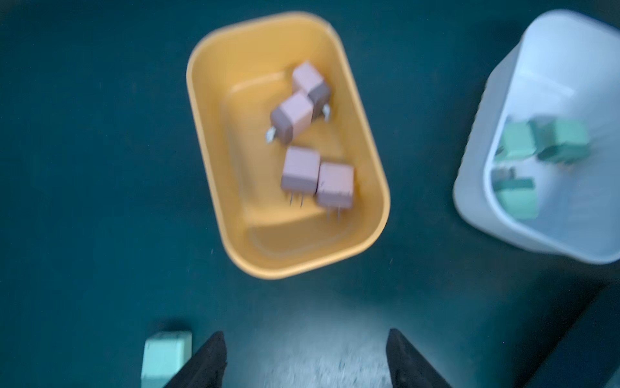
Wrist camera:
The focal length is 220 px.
Input: How far from the camera would you say the white bin near column 556, row 76 is?
[A] 11 inches
[B] 22 inches
[C] 6 inches
[D] 3 inches
Output: [A] 11 inches
Input: Any idea how wide the yellow plastic tub near column 281, row 240 is?
[A] 6 inches
[B] 3 inches
Output: [A] 6 inches
Input: what length is the yellow plastic tub near column 281, row 240
[A] 6 inches
[B] 10 inches
Output: [B] 10 inches
Input: For this image, determine the depth of the light teal plug near column 517, row 146.
[A] 29 inches
[B] 10 inches
[C] 17 inches
[D] 6 inches
Output: [B] 10 inches
